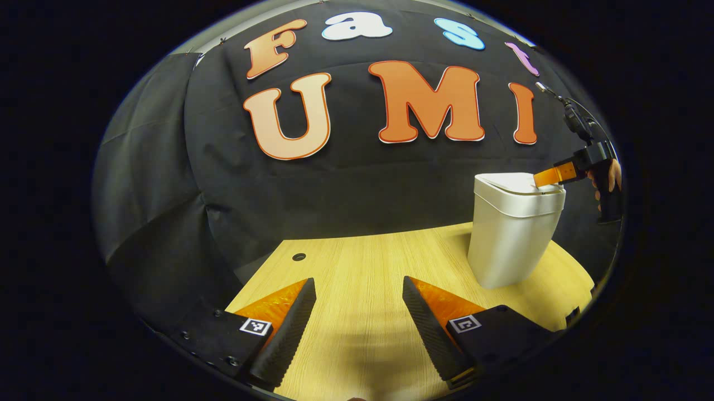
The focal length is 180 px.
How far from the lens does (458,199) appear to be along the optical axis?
0.59 m

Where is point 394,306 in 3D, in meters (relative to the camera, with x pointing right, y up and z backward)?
(0.095, -0.287, -0.368)

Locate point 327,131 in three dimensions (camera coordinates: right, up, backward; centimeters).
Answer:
(-8.6, 24.5, -47.9)

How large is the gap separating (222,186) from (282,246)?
1.243ft

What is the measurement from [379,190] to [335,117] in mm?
298

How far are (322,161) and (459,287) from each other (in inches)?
23.69

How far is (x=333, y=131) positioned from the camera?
0.48m

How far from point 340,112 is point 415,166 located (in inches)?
11.72

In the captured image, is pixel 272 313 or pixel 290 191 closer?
pixel 272 313

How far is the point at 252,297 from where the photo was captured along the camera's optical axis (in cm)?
43.3

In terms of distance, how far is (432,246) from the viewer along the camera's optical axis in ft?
1.89

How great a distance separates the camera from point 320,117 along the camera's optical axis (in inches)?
18.05

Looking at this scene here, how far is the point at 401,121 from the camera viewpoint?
1.503 ft

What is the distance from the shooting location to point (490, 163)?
0.50 meters

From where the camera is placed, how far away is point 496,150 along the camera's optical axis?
475 mm

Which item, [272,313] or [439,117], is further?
[439,117]

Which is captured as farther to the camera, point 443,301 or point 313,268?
point 313,268

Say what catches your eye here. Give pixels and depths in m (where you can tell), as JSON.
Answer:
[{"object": "wooden desktop", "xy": [362, 262], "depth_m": 0.568}, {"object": "white garbage bin", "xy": [510, 233]}]
